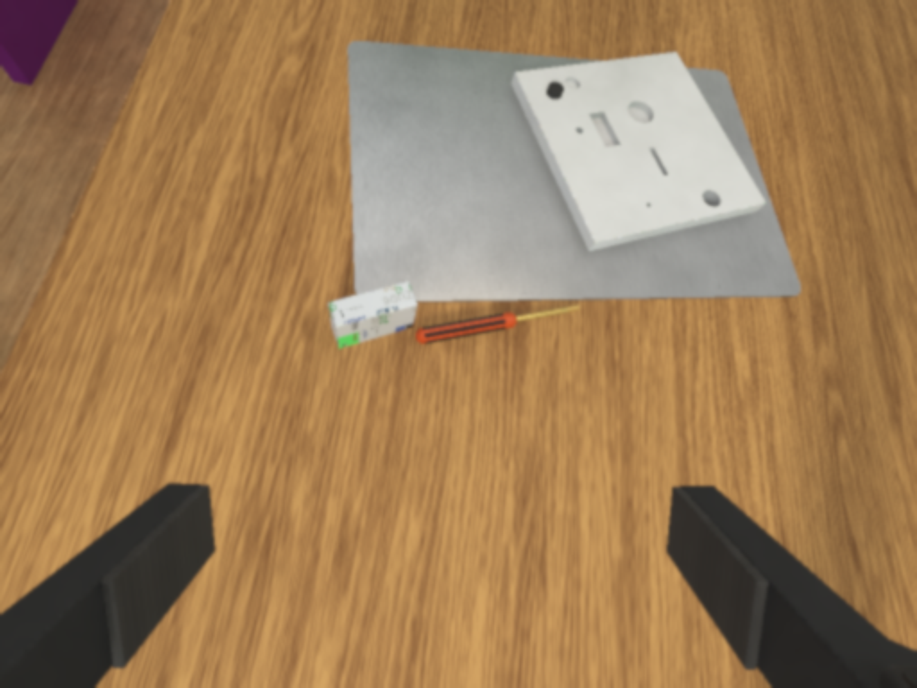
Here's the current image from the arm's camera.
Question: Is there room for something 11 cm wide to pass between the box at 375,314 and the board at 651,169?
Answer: Yes.

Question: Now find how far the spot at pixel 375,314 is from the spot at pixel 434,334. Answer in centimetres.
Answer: 5 cm.

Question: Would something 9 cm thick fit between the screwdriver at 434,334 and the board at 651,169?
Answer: No.

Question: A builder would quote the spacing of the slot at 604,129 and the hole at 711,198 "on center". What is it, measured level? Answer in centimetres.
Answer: 11 cm.

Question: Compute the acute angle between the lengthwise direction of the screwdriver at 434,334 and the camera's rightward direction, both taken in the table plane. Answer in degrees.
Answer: 15 deg.

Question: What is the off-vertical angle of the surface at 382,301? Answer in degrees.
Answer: 89 deg.

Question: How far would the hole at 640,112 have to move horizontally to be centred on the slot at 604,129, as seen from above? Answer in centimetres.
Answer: 5 cm.

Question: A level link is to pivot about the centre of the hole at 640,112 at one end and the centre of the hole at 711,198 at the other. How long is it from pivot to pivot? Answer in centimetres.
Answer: 10 cm.

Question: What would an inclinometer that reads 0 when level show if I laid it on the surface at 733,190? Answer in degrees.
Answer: 0 deg.

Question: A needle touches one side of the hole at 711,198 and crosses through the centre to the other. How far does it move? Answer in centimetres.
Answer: 2 cm.

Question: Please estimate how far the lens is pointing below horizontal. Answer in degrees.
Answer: 67 deg.

